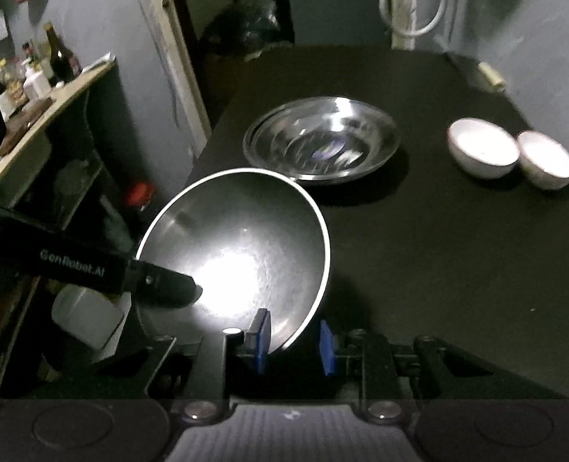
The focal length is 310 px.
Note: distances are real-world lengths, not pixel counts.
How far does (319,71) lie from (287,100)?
12.1 centimetres

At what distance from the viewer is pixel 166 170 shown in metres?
1.310

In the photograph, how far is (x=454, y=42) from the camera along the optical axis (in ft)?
2.069

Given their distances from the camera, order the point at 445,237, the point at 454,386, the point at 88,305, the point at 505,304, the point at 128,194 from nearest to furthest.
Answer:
1. the point at 454,386
2. the point at 505,304
3. the point at 445,237
4. the point at 88,305
5. the point at 128,194

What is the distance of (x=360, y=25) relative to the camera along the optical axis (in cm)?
104.4

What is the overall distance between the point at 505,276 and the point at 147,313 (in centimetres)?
29.4

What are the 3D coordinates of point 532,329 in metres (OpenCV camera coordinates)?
(0.213, 0.083, 0.200)

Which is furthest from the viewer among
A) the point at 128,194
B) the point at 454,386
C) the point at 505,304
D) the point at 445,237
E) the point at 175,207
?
the point at 128,194

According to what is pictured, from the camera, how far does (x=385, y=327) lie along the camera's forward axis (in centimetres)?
23.0

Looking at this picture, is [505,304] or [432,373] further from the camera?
[505,304]

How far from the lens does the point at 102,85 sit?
969 millimetres

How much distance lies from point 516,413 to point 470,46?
78.0 centimetres

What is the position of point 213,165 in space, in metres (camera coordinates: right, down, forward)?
(-0.090, -0.084, 0.389)

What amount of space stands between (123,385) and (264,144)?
0.334m

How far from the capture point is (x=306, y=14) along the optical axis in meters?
1.044

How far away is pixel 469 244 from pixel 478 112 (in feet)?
0.907

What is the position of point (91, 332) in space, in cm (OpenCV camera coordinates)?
(-73.1, 37.3, 98.1)

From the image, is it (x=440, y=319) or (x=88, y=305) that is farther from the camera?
(x=88, y=305)

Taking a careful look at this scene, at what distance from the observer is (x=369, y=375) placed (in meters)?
0.068

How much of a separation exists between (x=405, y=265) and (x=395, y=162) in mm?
139

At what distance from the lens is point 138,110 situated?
1.067 m

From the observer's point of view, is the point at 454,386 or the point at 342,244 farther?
the point at 342,244

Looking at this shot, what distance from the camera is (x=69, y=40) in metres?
0.804
